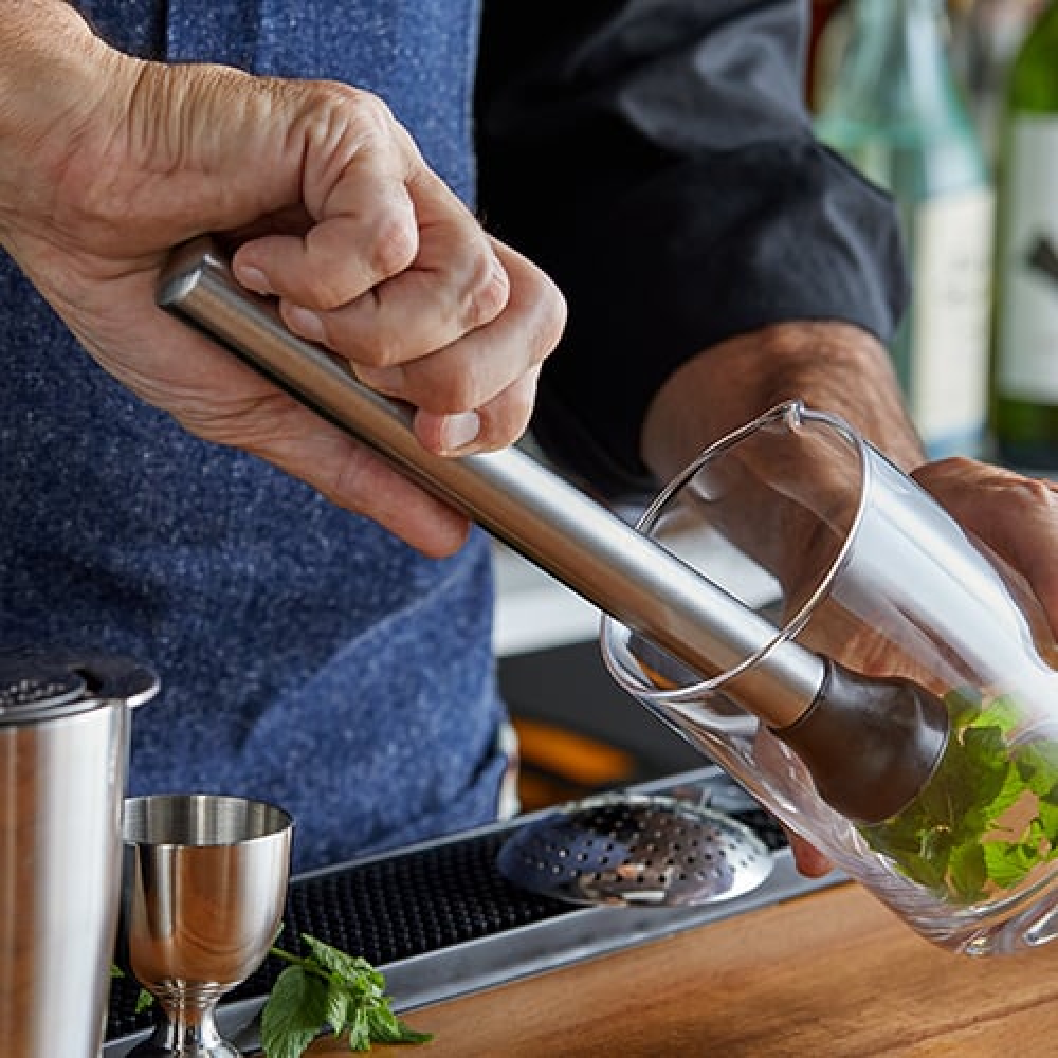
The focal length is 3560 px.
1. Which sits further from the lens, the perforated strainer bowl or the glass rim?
Out of the glass rim and the perforated strainer bowl, the one further from the camera is the perforated strainer bowl.
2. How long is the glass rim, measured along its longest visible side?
The length of the glass rim is about 3.4 in.
